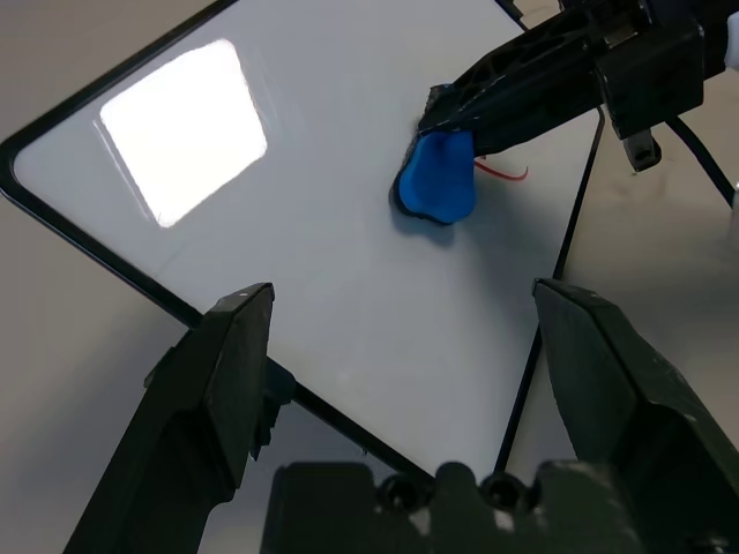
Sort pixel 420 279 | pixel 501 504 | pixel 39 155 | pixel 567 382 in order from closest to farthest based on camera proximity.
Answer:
pixel 501 504 < pixel 567 382 < pixel 39 155 < pixel 420 279

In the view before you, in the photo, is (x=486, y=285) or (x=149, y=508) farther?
(x=486, y=285)

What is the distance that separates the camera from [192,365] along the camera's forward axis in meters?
0.084

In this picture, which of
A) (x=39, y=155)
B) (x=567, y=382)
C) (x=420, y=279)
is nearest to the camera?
(x=567, y=382)

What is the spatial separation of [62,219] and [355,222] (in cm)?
10.5

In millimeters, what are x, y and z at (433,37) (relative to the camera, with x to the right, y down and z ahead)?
(37, -142, 266)

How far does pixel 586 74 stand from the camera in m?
0.185

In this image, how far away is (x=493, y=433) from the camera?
0.637 ft

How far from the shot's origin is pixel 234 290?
0.160 meters

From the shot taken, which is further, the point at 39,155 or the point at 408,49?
the point at 408,49

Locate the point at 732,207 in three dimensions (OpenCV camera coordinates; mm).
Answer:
(206, -42, 258)

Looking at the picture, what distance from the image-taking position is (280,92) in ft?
0.653

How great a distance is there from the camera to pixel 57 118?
0.491ft

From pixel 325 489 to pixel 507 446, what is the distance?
153 millimetres

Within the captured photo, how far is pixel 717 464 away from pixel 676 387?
15 millimetres

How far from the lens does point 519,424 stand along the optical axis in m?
0.199

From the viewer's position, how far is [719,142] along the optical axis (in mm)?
297

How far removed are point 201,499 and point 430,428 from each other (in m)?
0.113

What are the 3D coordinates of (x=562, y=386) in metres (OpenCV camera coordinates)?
(0.044, 0.024, 0.103)

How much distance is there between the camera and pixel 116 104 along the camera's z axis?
0.526 ft

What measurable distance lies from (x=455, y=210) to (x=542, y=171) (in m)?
0.097

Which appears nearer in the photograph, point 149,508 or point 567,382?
point 149,508
